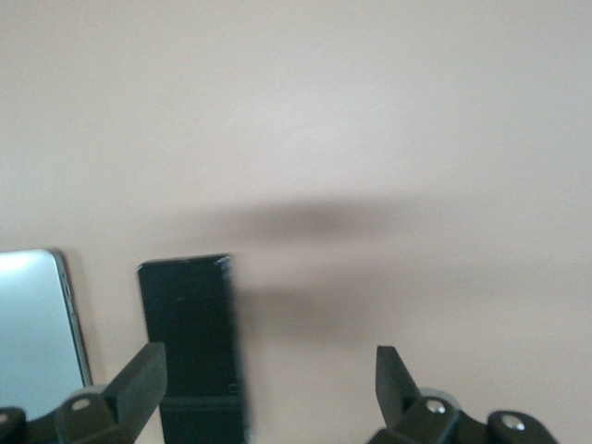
[request] Tell me how far the end effector's fingertips are from the phone at (43, 364). Reply in plain English.
[reply] roughly 23.7cm
